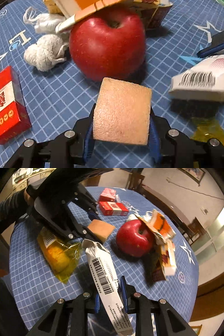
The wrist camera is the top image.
Side to side, the width of the tan sponge @ (122, 112) is about 40 millimetres.
